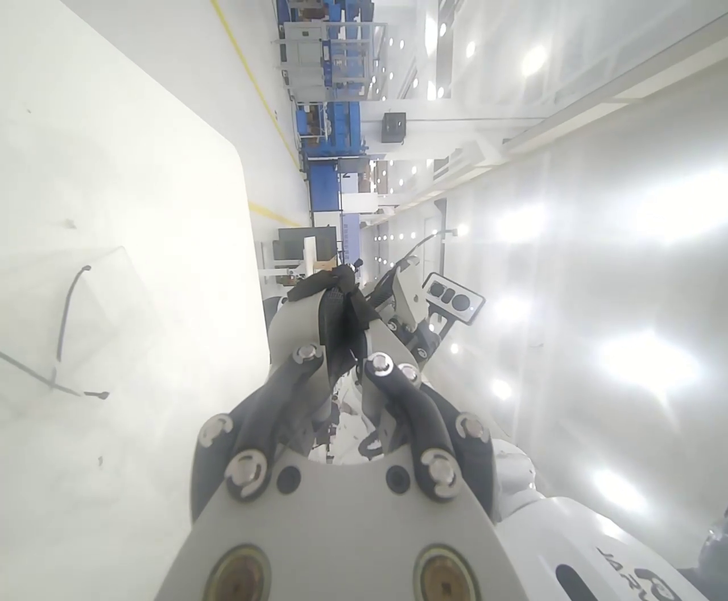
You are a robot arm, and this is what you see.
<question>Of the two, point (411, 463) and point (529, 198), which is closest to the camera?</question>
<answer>Point (411, 463)</answer>
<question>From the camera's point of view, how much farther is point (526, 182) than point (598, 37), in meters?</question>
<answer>1.15 m</answer>
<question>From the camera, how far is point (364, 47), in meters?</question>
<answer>4.46 m</answer>
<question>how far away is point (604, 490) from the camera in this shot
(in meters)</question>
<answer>3.38 m</answer>
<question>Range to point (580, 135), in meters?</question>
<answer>3.70 m</answer>
